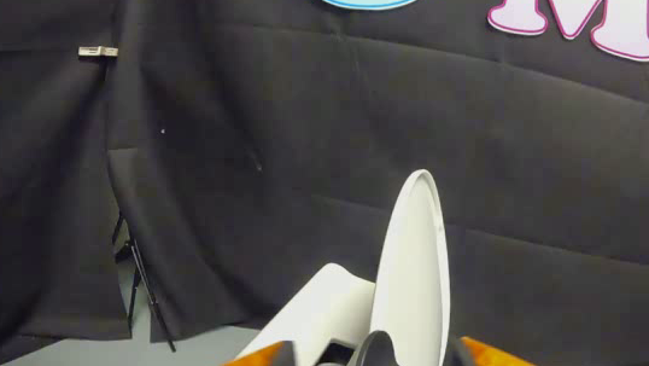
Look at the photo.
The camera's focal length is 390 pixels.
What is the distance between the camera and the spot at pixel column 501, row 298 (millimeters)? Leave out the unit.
880

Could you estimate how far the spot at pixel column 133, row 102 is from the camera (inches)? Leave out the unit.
38.3

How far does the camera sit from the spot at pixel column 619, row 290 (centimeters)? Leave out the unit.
73.9

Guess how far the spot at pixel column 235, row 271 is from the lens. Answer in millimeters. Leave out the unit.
1184

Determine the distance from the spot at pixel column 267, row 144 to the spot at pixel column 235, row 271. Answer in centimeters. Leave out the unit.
49.7

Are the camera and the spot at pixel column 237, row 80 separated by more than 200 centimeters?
No

